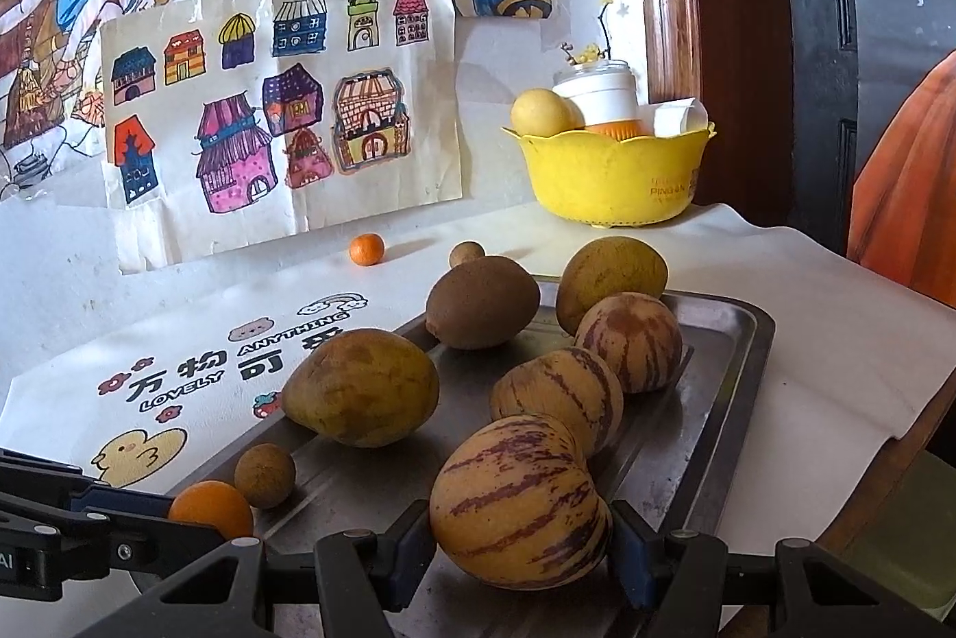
Input: With a depth crop keeping only points farther than some threshold, which of the brownish round fruit at pixel column 631, row 332 or the striped melon at pixel column 517, row 511 could be kept while the other is removed?
Output: the brownish round fruit
Input: If a waterline drawn on the image rose steadily from its bottom edge, which of the brownish round fruit at pixel column 631, row 332 or the striped melon at pixel column 517, row 511 would it reach last?
Output: the brownish round fruit
